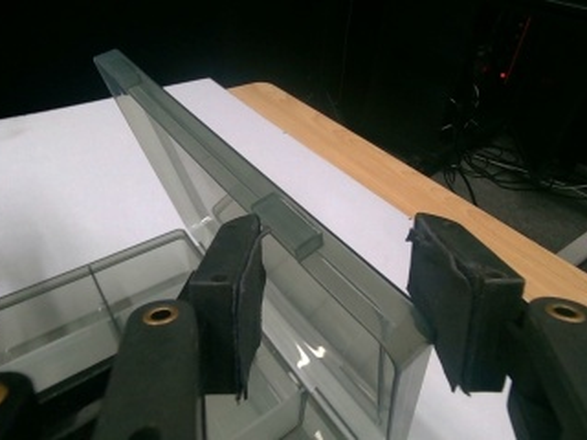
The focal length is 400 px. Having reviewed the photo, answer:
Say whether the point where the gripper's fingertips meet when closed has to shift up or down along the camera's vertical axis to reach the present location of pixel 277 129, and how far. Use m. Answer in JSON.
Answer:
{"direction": "up", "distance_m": 0.120}

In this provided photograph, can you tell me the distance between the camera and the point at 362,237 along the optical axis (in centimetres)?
35.2

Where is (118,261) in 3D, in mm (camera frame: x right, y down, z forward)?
(-115, 27, 264)

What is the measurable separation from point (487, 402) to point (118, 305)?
0.243 m

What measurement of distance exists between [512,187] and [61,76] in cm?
165.6

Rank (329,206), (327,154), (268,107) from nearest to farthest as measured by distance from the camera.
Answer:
(329,206), (327,154), (268,107)

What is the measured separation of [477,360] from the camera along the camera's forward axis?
7.2 cm

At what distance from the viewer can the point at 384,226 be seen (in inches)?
14.36

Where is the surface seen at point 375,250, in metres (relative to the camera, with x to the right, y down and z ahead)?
(0.070, 0.026, 0.340)

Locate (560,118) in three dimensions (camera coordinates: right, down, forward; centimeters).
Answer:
(95.9, -36.6, 140.0)

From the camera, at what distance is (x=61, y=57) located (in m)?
0.723

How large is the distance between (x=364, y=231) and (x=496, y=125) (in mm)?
1785

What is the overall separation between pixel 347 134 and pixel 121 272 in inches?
14.18

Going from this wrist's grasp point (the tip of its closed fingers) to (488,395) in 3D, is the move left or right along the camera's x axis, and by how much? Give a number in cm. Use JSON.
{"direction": "right", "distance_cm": 11.2}

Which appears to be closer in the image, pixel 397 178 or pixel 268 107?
pixel 397 178

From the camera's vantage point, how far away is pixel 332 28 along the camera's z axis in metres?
1.325

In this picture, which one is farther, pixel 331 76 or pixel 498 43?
pixel 498 43

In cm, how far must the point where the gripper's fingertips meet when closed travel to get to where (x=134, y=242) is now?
26.2

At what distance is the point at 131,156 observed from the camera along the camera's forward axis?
0.433m

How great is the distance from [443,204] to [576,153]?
1.603 meters

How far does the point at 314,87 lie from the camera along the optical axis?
1.395 m

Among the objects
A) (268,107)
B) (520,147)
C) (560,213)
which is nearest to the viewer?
(268,107)

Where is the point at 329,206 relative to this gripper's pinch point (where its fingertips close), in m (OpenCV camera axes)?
(0.023, -0.020, 0.271)

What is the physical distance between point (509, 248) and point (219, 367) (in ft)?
1.242

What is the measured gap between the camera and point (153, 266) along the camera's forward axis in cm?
27.7

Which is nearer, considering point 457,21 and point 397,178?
point 397,178

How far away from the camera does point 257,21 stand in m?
1.065
